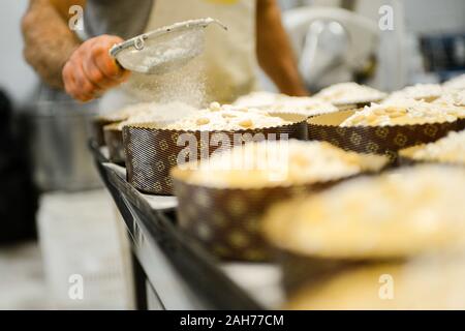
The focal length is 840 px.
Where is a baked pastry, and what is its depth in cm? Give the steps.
Position in the image: (281, 164)
Endpoints: (184, 179), (386, 158)
Apparent size = √((386 - 184)² + (179 - 158)²) = 203 px
Actual size ≈ 20.4 cm
Distance from the camera = focal length × actual size / apparent size = 840 × 20.4 / 203 = 84.4 cm
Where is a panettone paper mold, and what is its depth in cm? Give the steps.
Position in the image: (238, 214)
Endpoints: (180, 222), (384, 167)
Apparent size = √((384 - 180)² + (222 - 167)²) = 211 px
Actual size ≈ 20.1 cm
Distance from the camera = focal length × actual size / apparent size = 840 × 20.1 / 211 = 80.0 cm
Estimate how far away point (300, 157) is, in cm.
84.7
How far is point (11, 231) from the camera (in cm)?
290.2
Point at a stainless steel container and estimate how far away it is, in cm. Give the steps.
Position in the image: (62, 146)
Endpoints: (58, 100), (67, 189)
Apparent size = √((67 - 58)² + (189 - 100)²) = 89 px
Actual size ≈ 29.1 cm
Distance from the camera = focal length × actual size / apparent size = 840 × 29.1 / 89 = 274.7 cm
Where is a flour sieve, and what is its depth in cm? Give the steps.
Position in the image: (163, 47)
Endpoints: (118, 62), (225, 27)
Apparent size = √((225 - 118)² + (62 - 27)²) = 113 px
Actual size ≈ 14.7 cm
Distance from the camera = focal length × actual size / apparent size = 840 × 14.7 / 113 = 109.3 cm
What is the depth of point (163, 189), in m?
1.020
